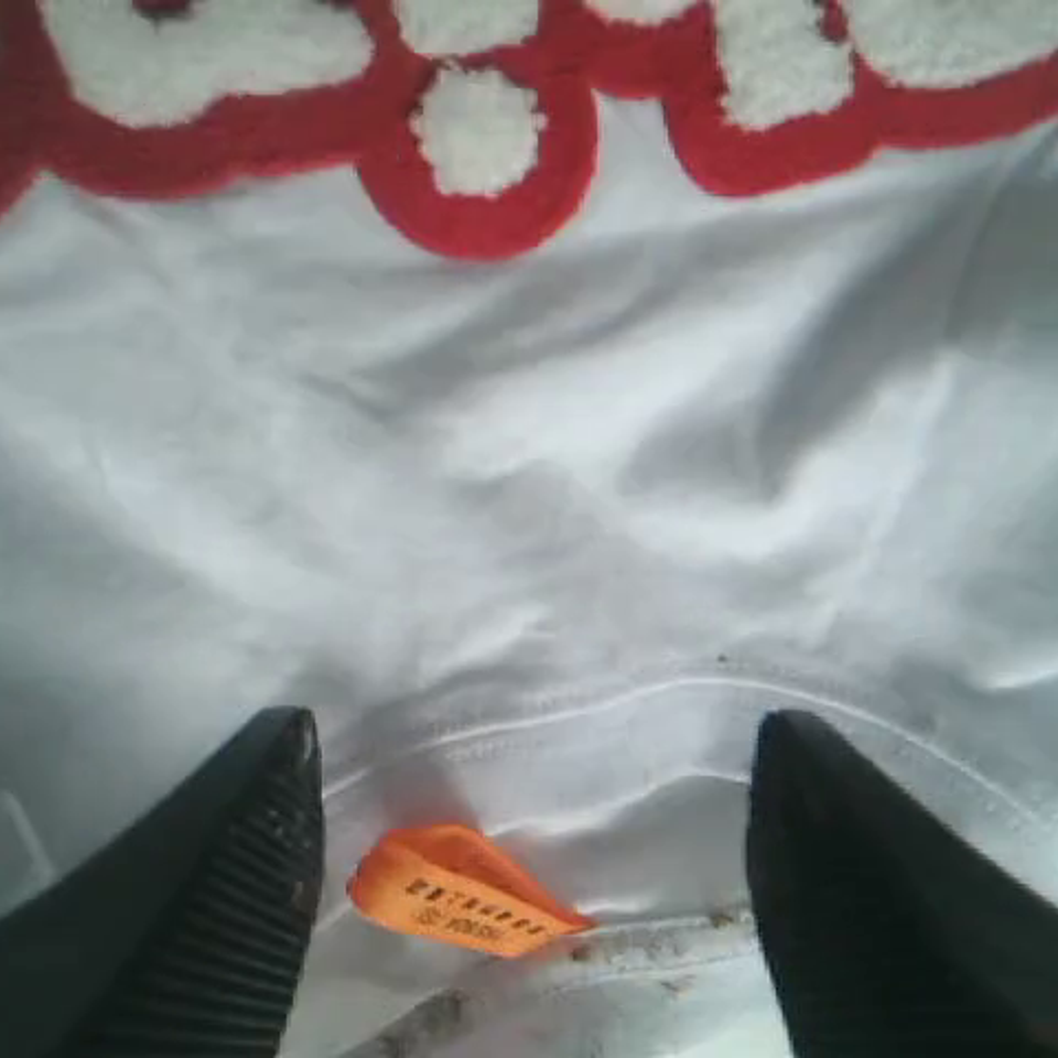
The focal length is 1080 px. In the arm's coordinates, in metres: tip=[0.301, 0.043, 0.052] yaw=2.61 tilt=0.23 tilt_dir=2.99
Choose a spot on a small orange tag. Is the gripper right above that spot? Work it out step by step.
Small orange tag: at (463, 893)
Spot straight below the gripper: (442, 576)
Error right in the picture ≈ 0.001 m
Error up in the picture ≈ -0.045 m
Picture right, in the arm's axes = (cos(yaw), sin(yaw)) = (cos(2.61), sin(2.61)) = (-0.862, 0.507)
Picture up, in the arm's axes = (-sin(yaw), cos(yaw)) = (-0.507, -0.862)
Move = error right × picture right + error up × picture up = 0.001 × (-0.862, 0.507) + (-0.045) × (-0.507, -0.862) = (0.022, 0.039) m
Target = tip + move = (0.301, 0.043) + (0.022, 0.039) = (0.323, 0.082) m
Distance to move = √(0.022² + 0.039²) = 0.045 m
Lined up (within 0.02 m)? 0.045 ≥ 0.02, so no
